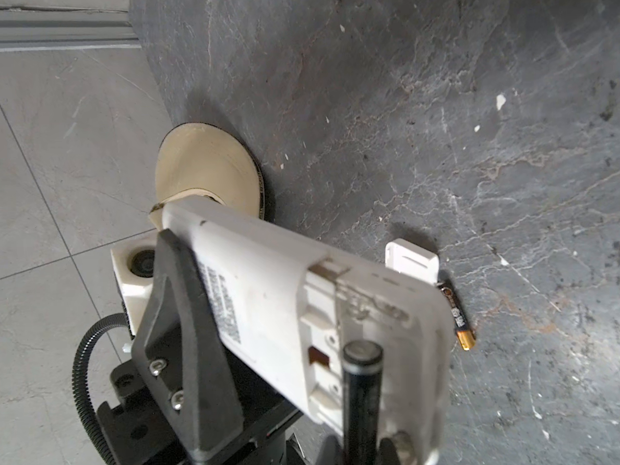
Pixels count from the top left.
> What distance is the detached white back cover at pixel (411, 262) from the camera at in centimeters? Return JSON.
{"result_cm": 22.9}
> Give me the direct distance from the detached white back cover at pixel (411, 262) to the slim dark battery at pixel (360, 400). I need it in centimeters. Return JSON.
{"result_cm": 16.4}
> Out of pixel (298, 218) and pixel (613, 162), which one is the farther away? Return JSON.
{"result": "pixel (298, 218)"}
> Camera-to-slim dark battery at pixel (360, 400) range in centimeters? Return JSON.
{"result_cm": 7.6}
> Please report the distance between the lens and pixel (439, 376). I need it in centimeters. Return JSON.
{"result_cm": 7.6}
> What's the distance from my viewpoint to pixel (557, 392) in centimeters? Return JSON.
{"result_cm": 17.5}
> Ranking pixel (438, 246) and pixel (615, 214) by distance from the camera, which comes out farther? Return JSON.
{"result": "pixel (438, 246)"}
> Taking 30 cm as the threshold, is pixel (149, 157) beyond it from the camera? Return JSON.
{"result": true}
